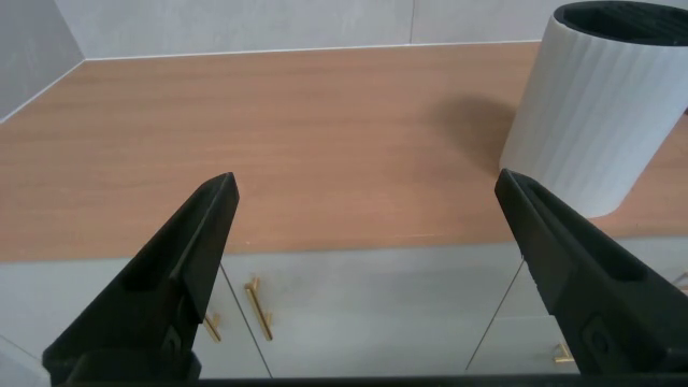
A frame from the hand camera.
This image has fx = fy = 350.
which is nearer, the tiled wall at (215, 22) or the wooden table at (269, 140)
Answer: The wooden table is closer.
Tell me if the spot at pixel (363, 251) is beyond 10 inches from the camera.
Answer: yes
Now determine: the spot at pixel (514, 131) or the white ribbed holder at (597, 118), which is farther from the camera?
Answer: The farther one is the spot at pixel (514, 131).
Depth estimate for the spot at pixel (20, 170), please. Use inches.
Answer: Approximately 20.3 inches.
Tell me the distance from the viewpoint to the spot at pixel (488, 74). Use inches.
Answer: It's about 28.7 inches away.
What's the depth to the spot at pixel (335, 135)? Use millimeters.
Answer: 565 millimeters from the camera.
